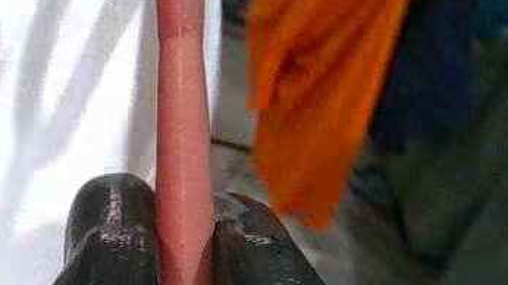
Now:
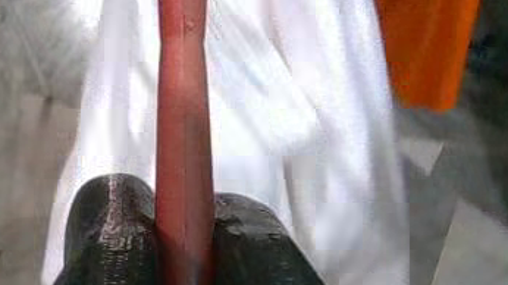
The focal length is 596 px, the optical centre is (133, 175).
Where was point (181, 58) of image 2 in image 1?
moved
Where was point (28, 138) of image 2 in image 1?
out of view
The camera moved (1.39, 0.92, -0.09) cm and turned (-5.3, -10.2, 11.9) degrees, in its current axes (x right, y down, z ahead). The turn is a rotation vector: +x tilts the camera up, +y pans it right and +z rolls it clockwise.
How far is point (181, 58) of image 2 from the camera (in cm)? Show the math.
Match in image 1: it moved, so can't triangulate
Estimated depth ≈ 9.3 cm
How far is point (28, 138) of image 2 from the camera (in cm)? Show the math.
Match in image 1: out of view, so can't triangulate
Estimated depth ≈ 128.8 cm
